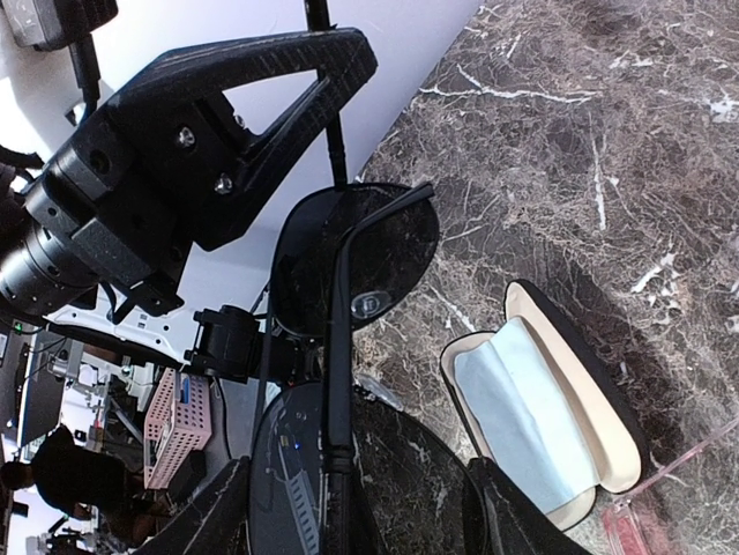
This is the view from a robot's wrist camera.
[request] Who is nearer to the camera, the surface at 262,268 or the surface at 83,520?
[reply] surface at 262,268
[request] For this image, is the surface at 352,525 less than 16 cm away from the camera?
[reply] yes
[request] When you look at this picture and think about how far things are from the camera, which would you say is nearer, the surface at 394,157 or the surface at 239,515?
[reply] surface at 239,515
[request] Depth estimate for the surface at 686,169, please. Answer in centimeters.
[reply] 20.7
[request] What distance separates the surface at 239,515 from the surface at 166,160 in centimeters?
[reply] 10.4
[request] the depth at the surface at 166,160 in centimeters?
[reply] 11.2
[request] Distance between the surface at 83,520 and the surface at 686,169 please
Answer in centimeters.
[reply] 312.6
